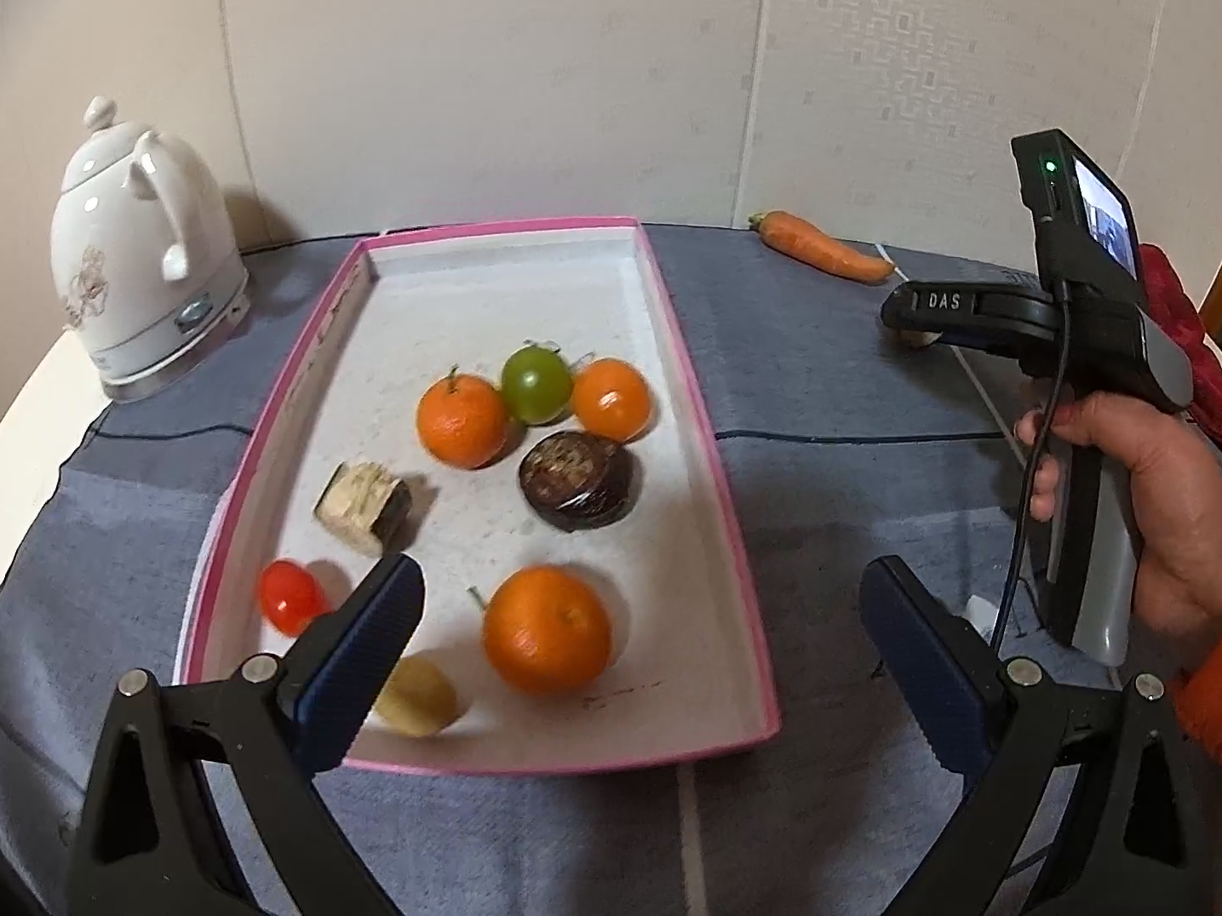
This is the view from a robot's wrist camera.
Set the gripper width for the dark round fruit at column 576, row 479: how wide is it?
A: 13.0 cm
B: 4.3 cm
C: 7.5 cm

B

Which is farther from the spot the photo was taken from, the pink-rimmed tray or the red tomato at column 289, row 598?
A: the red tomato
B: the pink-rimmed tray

B

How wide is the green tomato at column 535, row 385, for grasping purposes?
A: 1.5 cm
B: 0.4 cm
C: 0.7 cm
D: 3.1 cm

D

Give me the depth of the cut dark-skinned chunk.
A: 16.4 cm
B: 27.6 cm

A

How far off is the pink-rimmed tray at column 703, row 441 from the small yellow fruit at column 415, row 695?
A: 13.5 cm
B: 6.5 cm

A

